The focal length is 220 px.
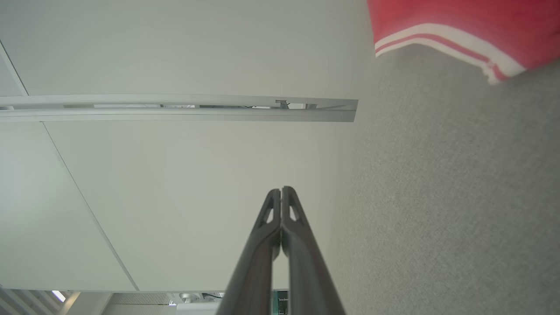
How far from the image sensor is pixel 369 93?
31.1cm

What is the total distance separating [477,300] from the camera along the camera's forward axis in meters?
0.13

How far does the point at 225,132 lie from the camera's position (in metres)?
0.69

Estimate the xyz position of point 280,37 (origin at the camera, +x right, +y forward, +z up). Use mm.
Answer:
(1, 557, 362)

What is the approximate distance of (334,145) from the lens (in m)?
0.70

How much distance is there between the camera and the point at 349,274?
34.9 centimetres

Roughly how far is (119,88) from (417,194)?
78.7 cm

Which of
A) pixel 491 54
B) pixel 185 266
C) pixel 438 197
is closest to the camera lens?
pixel 491 54

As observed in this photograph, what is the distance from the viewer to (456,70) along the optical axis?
0.514 feet

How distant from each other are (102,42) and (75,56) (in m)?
0.10

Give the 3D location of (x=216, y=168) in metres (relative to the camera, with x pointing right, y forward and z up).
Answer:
(-0.220, 0.748, 0.026)

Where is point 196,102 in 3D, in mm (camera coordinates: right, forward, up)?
(-249, 642, 220)

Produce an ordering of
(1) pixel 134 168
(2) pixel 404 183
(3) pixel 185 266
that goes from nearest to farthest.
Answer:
(2) pixel 404 183 < (1) pixel 134 168 < (3) pixel 185 266

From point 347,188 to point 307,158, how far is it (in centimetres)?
35.7

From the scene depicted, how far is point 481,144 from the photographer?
136 mm

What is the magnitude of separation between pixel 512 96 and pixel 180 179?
823 millimetres

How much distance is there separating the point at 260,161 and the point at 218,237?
1.314 ft

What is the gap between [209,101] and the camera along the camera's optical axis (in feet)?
2.10

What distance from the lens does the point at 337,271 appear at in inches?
16.30

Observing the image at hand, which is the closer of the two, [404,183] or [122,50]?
[404,183]

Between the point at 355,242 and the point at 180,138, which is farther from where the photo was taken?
the point at 180,138

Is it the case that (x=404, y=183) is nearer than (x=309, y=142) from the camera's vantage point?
Yes

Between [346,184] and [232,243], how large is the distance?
68.5 centimetres
